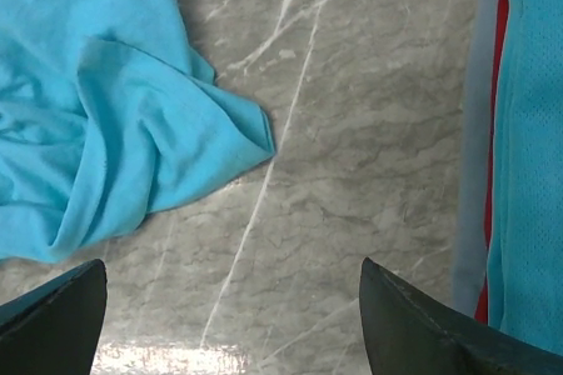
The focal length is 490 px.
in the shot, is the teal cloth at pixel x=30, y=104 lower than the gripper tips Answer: no
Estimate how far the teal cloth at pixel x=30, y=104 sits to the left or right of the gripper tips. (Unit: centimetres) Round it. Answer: left: 12
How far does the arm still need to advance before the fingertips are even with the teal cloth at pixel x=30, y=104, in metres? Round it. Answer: 0.14
